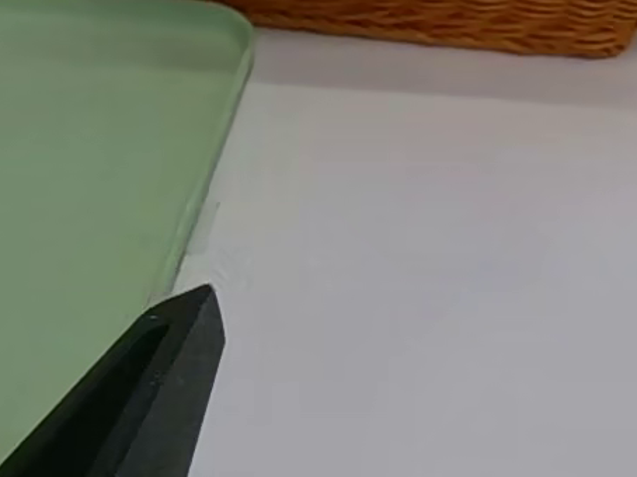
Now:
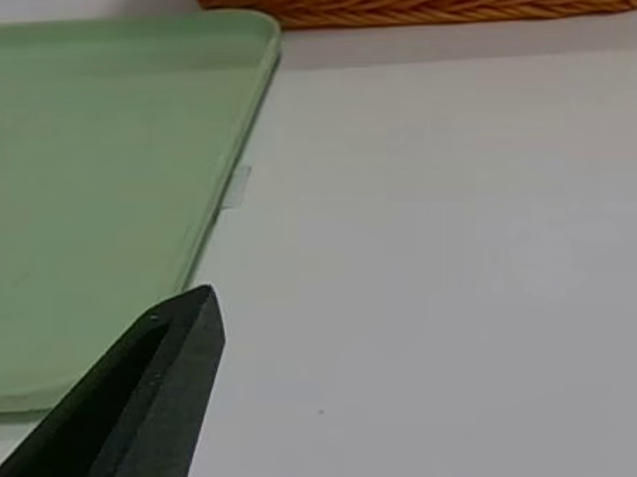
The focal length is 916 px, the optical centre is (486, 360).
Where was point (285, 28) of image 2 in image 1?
[257, 26]
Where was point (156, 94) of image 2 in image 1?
[121, 92]
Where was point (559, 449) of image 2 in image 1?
out of view
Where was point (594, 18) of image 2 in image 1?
[572, 60]
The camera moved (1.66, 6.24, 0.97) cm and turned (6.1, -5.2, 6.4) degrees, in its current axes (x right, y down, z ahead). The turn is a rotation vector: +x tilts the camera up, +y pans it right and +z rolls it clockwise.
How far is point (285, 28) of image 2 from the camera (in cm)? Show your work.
In image 1: (257, 26)
Lens distortion: small
Without the rotation = (257, 26) rotated by (-6.1, 5.2, -6.4) degrees = (321, 159)
Shift in y = 159 − 28 = 131 px
Pixels from centre = 159 − 360 = -201 px
Depth = (focal length × move down − pixels from centre × move ahead) ÷ shift = (916 × 6.24 − (-201) × 0.97) ÷ 131 = (5715.84 − (-194.97)) ÷ 131 = 5910.81 ÷ 131 = 45.1 cm
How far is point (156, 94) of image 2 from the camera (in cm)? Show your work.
In image 1: (121, 92)
Lens distortion: small
Without the rotation = (121, 92) rotated by (-6.1, 5.2, -6.4) degrees = (200, 237)
Shift in y = 237 − 94 = 143 px
Pixels from centre = 237 − 360 = -123 px
Depth = (focal length × move down − pixels from centre × move ahead) ÷ shift = (916 × 6.24 − (-123) × 0.97) ÷ 143 = (5715.84 − (-119.31)) ÷ 143 = 5835.15 ÷ 143 = 40.8 cm
